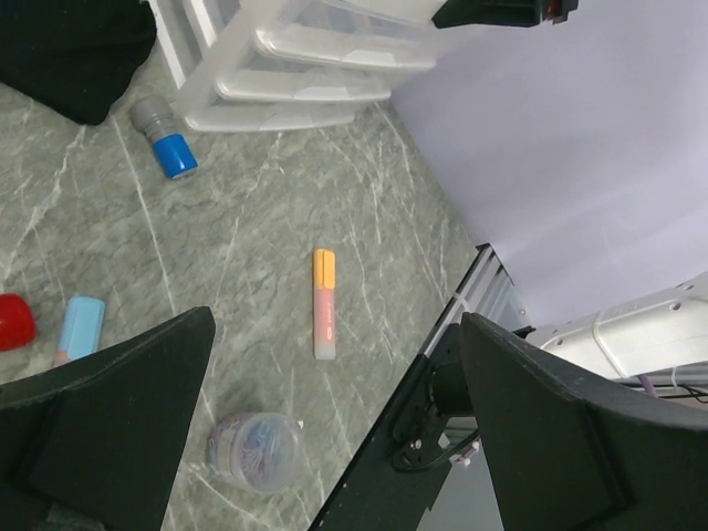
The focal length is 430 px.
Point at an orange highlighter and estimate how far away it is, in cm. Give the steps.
Location: (323, 257)
Opposite edges: (324, 249), (324, 358)
Apparent span = 358 - 249 = 109 px
Real span ≈ 11.5 cm
Distance = focal length * real span / apparent span = 430 * 11.5 / 109 = 45.4 cm
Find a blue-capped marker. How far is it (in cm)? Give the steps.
Location: (151, 115)
Opposite edges: (141, 100), (188, 173)
Apparent span = sqrt((188 - 141)^2 + (173 - 100)^2) = 87 px
Real span ≈ 6.9 cm
Distance = focal length * real span / apparent span = 430 * 6.9 / 87 = 34.1 cm
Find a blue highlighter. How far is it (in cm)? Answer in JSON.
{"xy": [80, 337], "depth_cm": 29.6}
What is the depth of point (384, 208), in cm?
57.4
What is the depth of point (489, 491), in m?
0.58
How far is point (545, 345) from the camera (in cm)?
42.8
